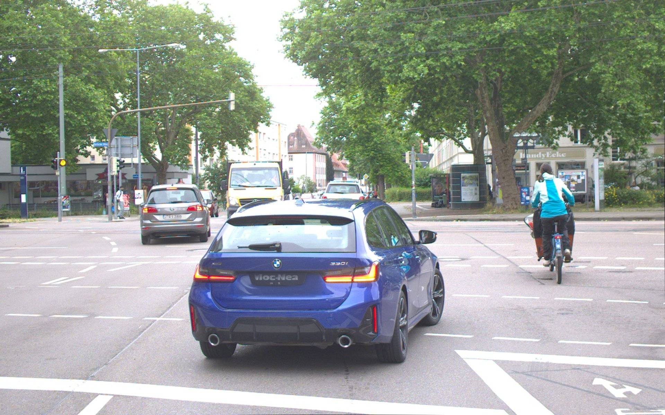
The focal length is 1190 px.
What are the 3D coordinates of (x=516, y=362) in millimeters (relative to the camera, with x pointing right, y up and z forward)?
(1669, -1420, 10649)

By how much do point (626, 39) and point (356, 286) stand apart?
44434 mm

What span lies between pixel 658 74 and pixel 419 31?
1234cm

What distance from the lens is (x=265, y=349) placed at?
9647 mm

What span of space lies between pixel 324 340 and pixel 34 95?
6595 centimetres

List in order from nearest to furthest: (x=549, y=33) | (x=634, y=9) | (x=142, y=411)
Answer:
1. (x=142, y=411)
2. (x=549, y=33)
3. (x=634, y=9)

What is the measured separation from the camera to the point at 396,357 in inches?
395

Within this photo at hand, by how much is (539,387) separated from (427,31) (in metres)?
44.7

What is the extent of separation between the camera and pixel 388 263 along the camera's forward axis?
32.3 feet

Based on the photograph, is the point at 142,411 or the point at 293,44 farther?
the point at 293,44

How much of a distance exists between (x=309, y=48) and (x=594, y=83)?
673 inches

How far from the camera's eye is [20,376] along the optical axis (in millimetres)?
10064

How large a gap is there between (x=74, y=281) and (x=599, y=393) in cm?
1297

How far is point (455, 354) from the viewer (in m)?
11.4

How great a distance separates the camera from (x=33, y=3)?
74130 mm

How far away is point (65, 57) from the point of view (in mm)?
71448

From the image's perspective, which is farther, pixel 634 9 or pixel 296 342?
pixel 634 9

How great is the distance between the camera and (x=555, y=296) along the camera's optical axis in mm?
16285

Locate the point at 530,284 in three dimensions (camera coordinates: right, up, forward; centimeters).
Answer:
(301, -121, 1786)

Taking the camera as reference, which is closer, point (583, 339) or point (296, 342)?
point (296, 342)

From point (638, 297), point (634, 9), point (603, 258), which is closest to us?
point (638, 297)

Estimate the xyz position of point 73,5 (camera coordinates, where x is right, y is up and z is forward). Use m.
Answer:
(-17.24, 13.18, 79.57)

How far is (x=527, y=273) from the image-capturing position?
64.6ft
